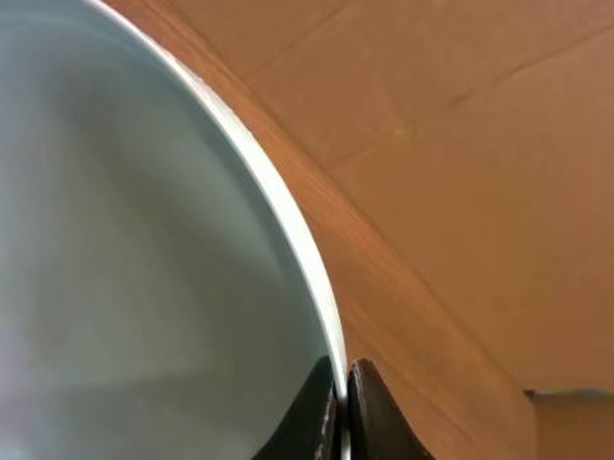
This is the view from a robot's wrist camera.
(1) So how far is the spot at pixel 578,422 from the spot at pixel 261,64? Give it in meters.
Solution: around 0.829 meters
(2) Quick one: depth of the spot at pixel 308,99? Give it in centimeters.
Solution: around 48.1 centimeters
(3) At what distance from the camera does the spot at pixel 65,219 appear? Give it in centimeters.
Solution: around 12.7 centimeters
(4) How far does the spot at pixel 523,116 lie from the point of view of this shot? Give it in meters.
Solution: around 0.412 meters
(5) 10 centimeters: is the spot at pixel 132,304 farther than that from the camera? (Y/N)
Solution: Y
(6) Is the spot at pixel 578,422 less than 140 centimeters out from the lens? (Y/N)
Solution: Y
